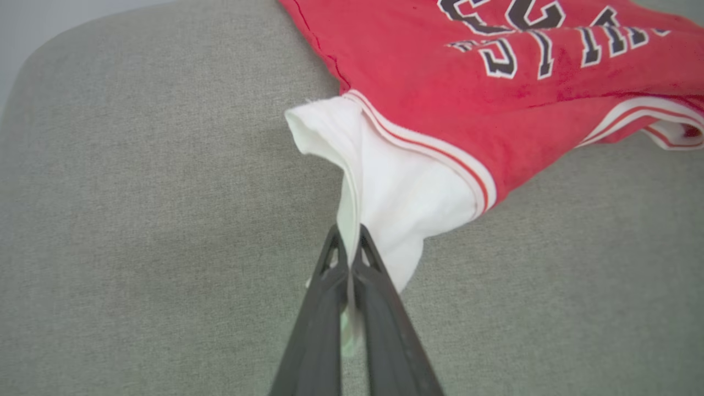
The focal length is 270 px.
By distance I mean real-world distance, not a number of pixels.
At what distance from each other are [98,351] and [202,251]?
101 millimetres

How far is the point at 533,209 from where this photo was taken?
0.20 metres

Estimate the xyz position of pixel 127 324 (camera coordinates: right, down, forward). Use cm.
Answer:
(-16.0, 9.4, 18.5)

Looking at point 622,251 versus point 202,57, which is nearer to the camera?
point 622,251

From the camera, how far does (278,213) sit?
0.20 m

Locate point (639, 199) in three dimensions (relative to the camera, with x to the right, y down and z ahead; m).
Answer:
(0.230, 0.005, 0.203)

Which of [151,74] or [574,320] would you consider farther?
[151,74]

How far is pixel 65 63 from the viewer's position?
9.98 inches

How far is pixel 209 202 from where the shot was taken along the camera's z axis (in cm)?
20.9

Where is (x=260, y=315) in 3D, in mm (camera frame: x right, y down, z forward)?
(-62, 85, 183)

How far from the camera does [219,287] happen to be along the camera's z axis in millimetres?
189

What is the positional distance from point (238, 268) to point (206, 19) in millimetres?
261

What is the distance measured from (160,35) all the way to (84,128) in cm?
11.8

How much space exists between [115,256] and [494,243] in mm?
286

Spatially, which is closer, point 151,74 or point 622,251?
point 622,251

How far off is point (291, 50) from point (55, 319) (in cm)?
29.6

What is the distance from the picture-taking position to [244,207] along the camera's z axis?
0.21 metres

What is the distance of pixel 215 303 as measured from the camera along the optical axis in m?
0.19

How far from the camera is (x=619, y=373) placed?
6.93 inches

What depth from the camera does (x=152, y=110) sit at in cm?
24.3

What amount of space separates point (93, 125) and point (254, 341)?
24.8 centimetres
